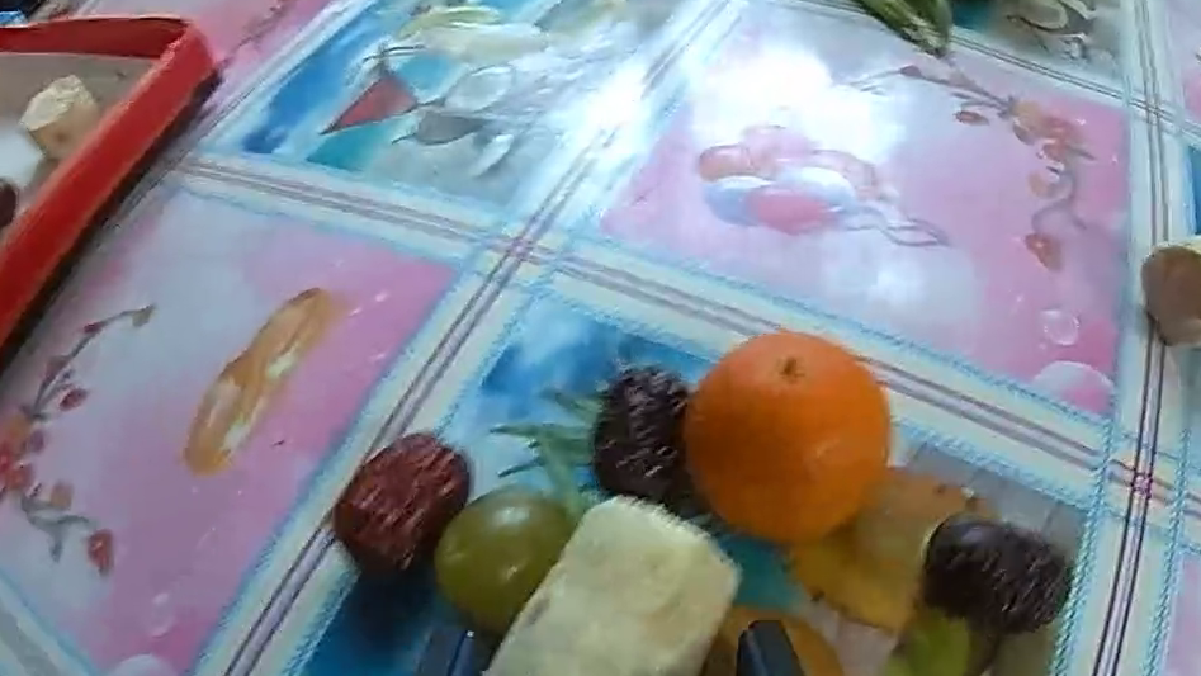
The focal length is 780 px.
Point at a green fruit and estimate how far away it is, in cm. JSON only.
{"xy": [506, 539], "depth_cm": 12.6}
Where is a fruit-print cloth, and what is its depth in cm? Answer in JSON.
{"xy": [535, 122], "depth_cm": 20.3}
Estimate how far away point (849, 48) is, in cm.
21.0
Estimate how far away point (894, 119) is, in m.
0.19
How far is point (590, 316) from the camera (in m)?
0.17
